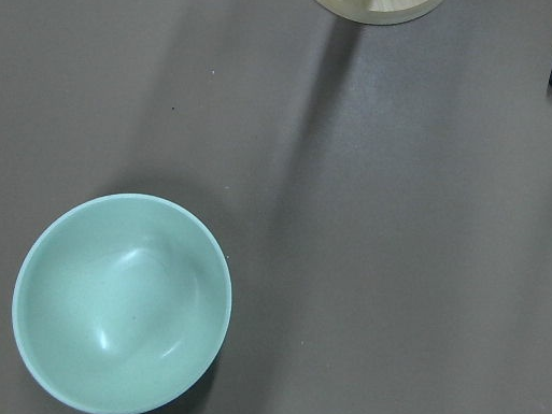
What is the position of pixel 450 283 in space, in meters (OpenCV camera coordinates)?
(0.131, 0.057, 0.370)

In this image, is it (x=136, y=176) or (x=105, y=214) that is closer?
(x=105, y=214)

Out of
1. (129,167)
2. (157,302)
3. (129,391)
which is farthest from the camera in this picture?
(129,167)

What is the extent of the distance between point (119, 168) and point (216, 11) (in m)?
0.154

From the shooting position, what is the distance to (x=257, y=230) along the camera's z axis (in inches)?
14.93

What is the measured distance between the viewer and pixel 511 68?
1.323ft

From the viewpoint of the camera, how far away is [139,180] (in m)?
0.388

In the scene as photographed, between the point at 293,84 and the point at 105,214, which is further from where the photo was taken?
the point at 293,84

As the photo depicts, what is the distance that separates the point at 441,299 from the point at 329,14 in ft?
0.814

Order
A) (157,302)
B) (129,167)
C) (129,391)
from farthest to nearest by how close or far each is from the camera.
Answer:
(129,167)
(157,302)
(129,391)

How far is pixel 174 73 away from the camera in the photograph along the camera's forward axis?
15.93 inches

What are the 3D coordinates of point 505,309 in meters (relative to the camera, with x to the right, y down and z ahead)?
(0.170, 0.076, 0.366)

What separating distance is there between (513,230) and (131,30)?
0.345 m

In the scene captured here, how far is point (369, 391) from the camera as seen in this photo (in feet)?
1.167

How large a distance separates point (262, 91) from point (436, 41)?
152 mm

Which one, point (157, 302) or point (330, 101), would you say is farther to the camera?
point (330, 101)

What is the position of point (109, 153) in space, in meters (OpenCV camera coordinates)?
(-0.130, -0.042, 0.392)

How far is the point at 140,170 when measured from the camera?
38.9 cm

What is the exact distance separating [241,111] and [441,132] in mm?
161

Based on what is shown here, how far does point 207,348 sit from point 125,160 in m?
0.162

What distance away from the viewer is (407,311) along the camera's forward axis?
0.366 metres

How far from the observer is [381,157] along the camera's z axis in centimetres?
38.9

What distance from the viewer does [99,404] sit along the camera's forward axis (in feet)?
1.012
